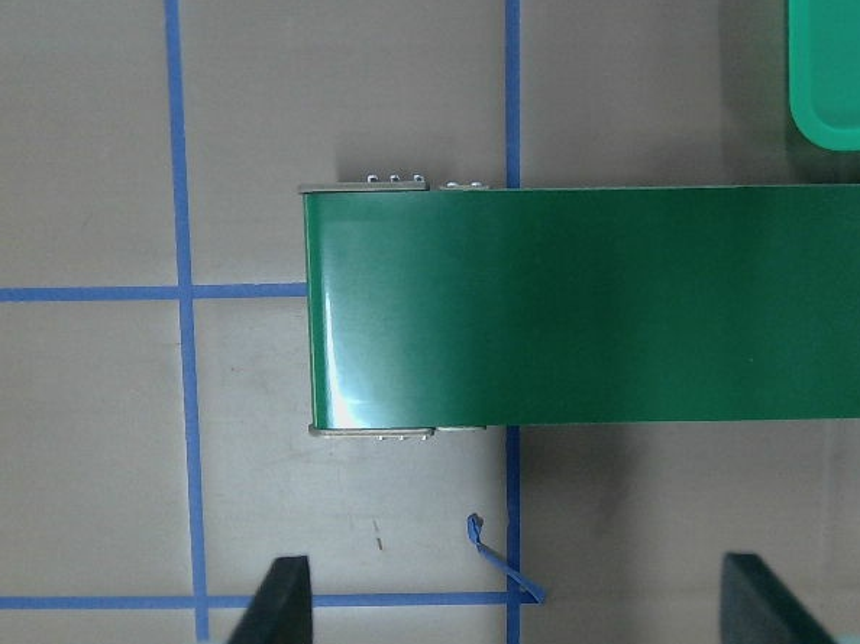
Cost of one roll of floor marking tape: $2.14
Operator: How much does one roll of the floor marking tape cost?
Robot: One roll costs $2.14.
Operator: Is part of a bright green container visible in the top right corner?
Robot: Yes, part of one is visible there.
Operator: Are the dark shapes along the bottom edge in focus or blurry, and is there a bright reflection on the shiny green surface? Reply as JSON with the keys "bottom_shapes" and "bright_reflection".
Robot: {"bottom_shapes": "blurry", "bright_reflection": true}
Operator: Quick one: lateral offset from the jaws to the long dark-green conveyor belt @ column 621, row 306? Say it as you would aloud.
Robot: eighty-four millimetres right
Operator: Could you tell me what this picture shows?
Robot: It is a view from above of a dark green conveyor belt over a grey surface marked with a grid of blue lines, with part of a bright green container in the top right corner and two dark, blurry gripper fingers at the bottom.
